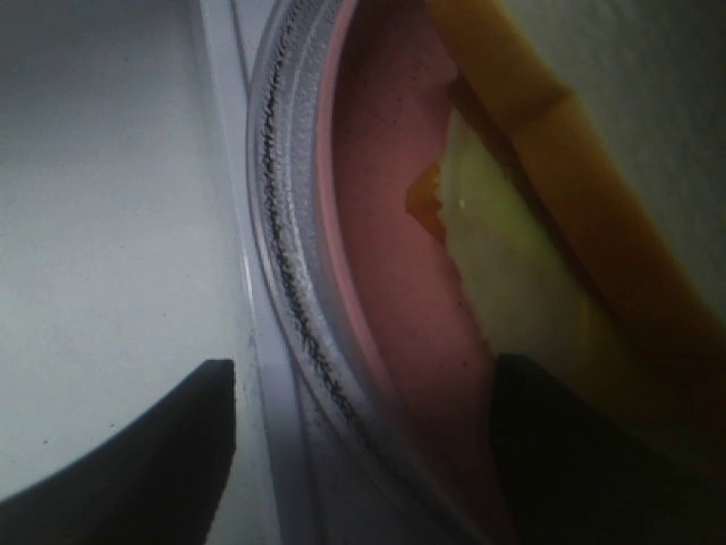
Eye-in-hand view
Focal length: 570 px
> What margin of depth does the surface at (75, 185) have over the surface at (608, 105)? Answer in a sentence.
The depth of the surface at (75, 185) exceeds that of the surface at (608, 105) by 2.7 in.
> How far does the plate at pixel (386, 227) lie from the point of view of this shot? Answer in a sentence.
The plate at pixel (386, 227) has a depth from the camera of 5.8 in.
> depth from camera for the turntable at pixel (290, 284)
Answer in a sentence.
The picture puts the turntable at pixel (290, 284) at a depth of 5.4 in.
